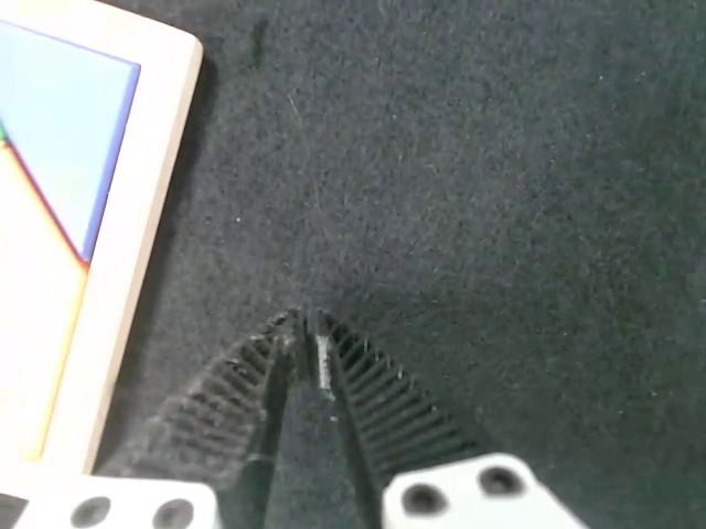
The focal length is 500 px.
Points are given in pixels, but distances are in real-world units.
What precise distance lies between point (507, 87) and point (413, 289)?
0.060 meters

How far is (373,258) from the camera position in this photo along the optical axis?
0.449 ft

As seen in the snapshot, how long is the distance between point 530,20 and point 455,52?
22 millimetres

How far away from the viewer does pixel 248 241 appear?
13.4 cm

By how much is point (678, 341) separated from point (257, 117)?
0.441 feet

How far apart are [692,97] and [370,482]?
134 millimetres

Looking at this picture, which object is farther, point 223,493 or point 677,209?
point 677,209

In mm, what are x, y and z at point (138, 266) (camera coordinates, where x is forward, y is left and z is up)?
(132, 55, -2)

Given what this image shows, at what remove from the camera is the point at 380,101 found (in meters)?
0.133

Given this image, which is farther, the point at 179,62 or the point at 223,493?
the point at 179,62

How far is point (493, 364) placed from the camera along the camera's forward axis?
14.2cm

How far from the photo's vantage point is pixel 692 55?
0.137m

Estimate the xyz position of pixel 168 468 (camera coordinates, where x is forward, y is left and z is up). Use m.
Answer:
(0.083, 0.029, -0.035)

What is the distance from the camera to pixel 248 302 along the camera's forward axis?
0.446ft

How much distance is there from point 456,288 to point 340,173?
1.77 inches

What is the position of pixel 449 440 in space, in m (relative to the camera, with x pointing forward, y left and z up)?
(0.089, -0.018, -0.032)

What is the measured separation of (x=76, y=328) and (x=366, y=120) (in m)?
0.094

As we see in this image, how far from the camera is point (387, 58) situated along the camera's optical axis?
0.132 meters

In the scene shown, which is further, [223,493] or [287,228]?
[287,228]

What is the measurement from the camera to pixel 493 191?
0.137m

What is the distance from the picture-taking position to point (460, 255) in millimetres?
138
